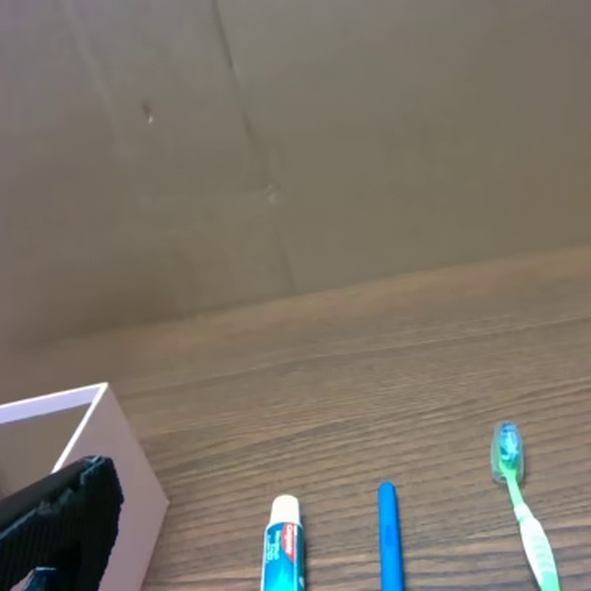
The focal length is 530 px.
(1) The toothpaste tube: how far in front of the fingers, along the direction the hand points?
1: 70 millimetres
2: 143 millimetres
Solution: 2
(2) In the wrist camera image, what side-to-side and up-down translation aligns the tool tip with the blue stick?
1: right by 14 millimetres, then up by 170 millimetres
2: right by 14 millimetres, then down by 170 millimetres
Solution: 2
(3) I need to center on the toothpaste tube. Shift left or right?
1: right
2: left
Solution: 2
